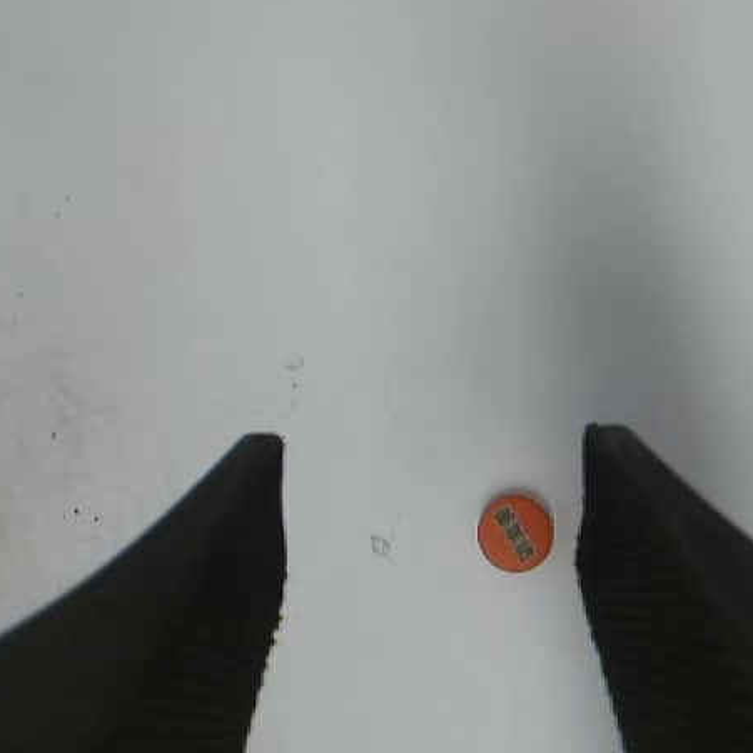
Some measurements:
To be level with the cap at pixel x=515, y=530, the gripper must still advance 152 millimetres.
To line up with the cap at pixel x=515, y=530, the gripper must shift right.
